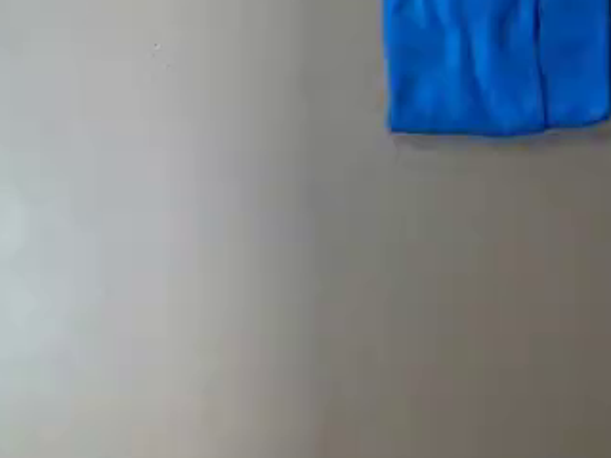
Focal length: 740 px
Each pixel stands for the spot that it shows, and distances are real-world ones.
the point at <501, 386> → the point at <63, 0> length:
46.3 cm
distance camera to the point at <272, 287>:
60.8 cm
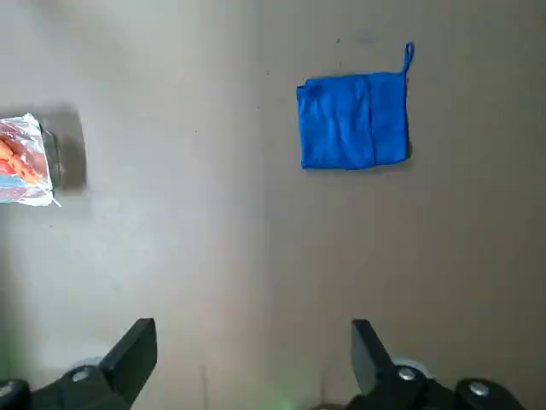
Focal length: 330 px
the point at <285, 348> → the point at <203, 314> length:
17.0 cm
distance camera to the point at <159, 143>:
58.0 cm
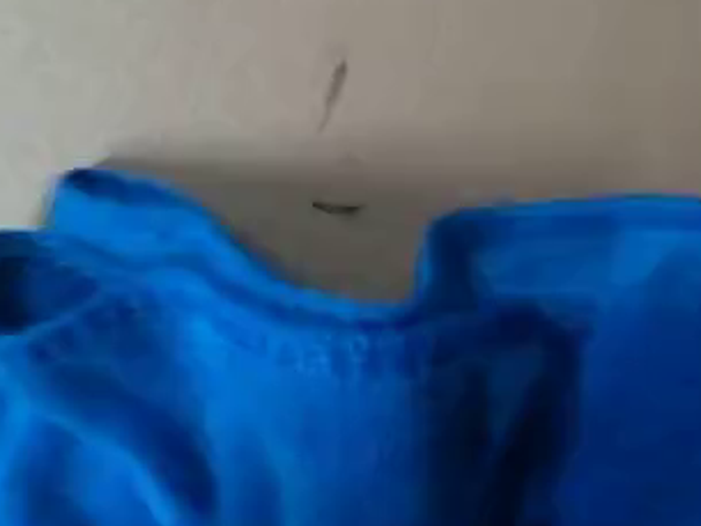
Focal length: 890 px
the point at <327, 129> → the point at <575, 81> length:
3.8 cm
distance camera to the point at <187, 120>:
13.7 cm
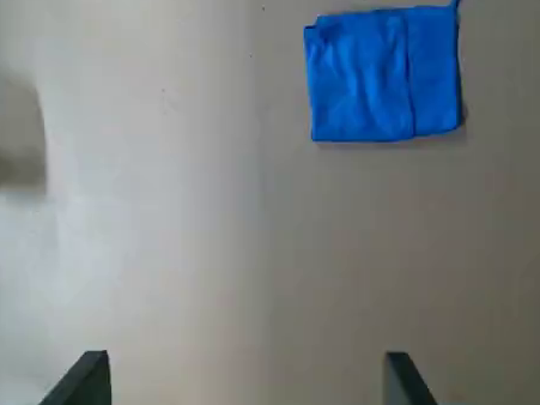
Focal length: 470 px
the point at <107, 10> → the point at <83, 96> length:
11.0 cm
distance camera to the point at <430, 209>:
56.1 cm
